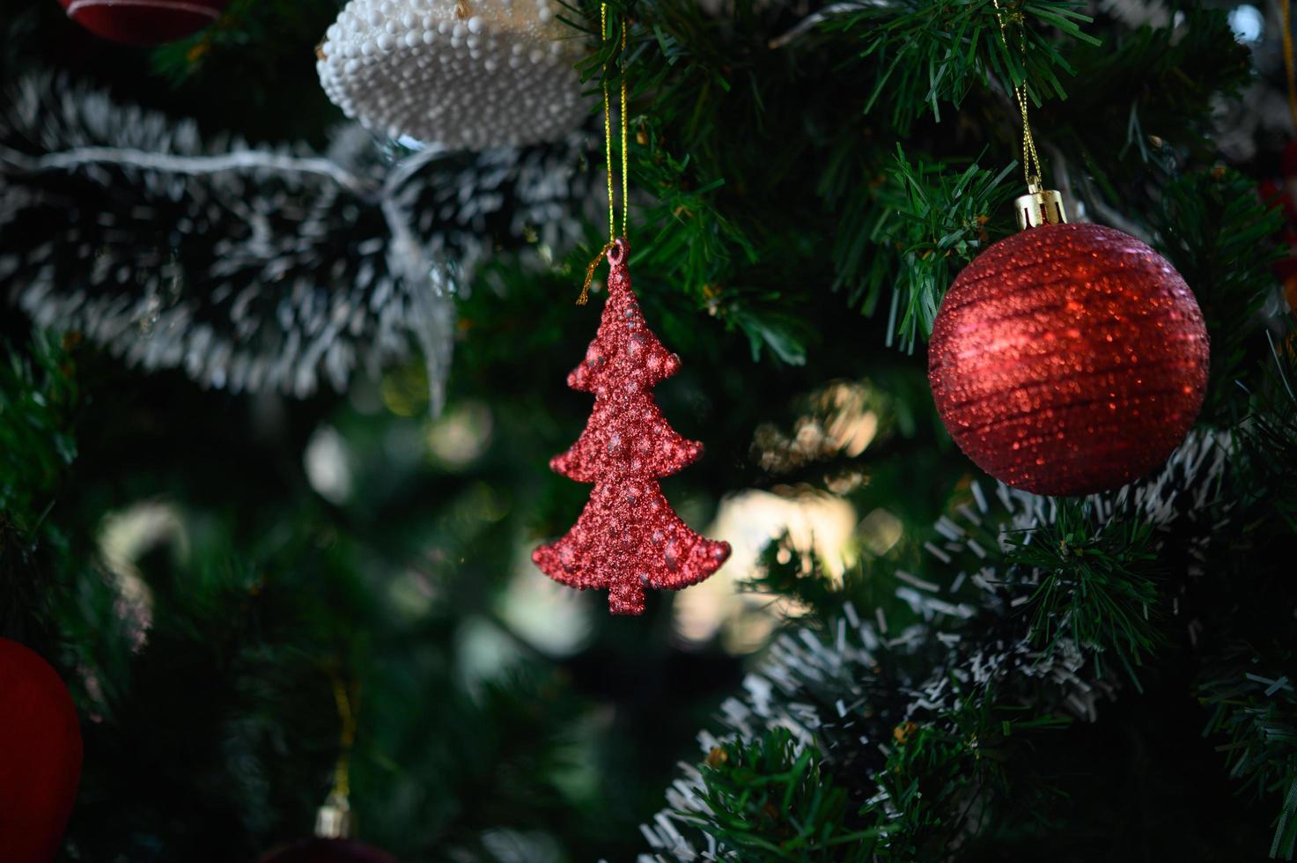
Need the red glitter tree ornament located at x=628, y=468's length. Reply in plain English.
Best guess, 77mm.
